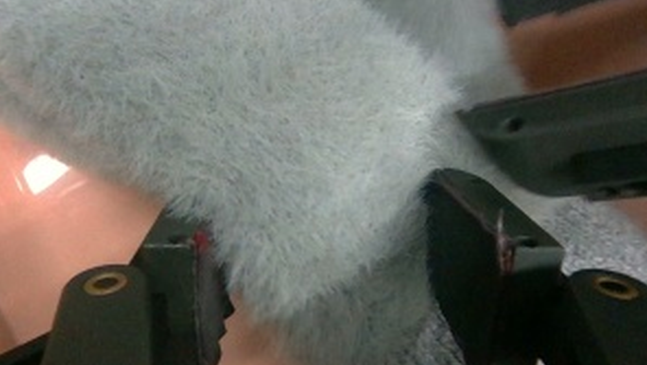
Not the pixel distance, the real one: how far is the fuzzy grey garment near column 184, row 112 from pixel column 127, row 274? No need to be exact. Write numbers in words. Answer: three centimetres
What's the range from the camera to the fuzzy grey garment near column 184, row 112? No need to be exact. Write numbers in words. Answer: eight centimetres
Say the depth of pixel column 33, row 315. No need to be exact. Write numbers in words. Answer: fourteen centimetres
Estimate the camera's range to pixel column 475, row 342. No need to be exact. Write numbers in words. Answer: seven centimetres
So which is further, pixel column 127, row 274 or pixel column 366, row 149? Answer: pixel column 366, row 149
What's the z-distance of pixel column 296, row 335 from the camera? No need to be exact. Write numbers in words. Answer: eight centimetres
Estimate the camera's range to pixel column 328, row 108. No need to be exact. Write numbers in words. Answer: nine centimetres
